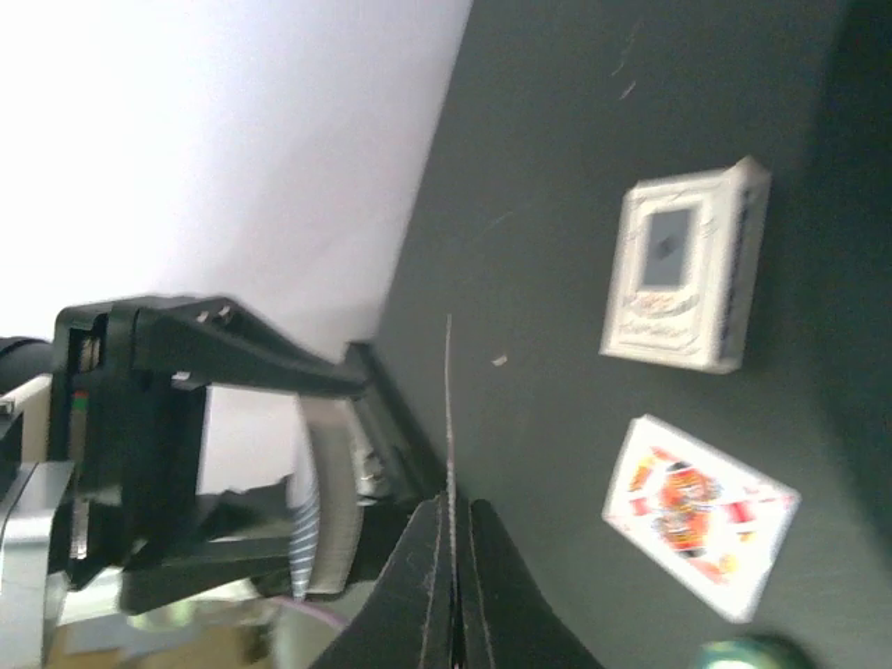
> From this vantage point, how far off is the thin card? Reply in plain English.
It's roughly 24.9 centimetres from the lens.
> Width across the thin card, please. Reply in plain English.
Probably around 8.9 centimetres.
